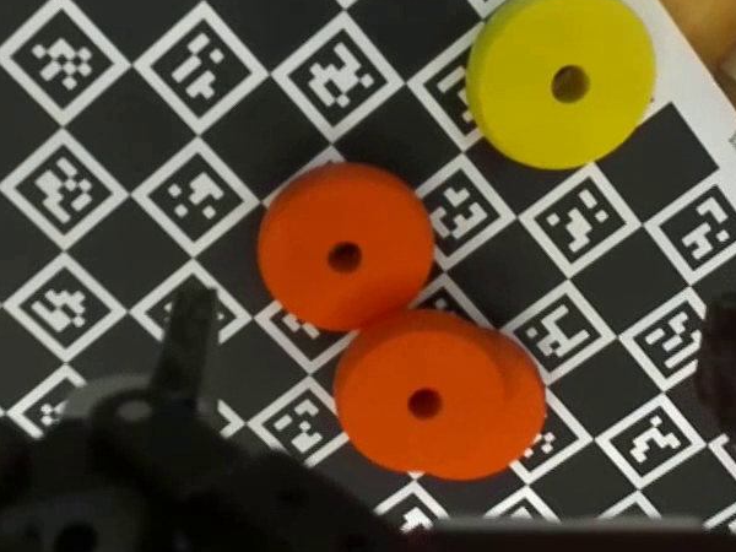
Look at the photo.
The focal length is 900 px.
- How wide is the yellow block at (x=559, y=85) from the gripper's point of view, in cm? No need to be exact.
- Approximately 4 cm
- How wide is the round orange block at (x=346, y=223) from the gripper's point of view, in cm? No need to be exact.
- Approximately 4 cm
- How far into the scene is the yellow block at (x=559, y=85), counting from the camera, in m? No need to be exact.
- Approximately 0.18 m
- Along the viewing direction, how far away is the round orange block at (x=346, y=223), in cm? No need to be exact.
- Approximately 19 cm
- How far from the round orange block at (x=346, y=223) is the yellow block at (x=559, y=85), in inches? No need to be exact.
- Approximately 2 in
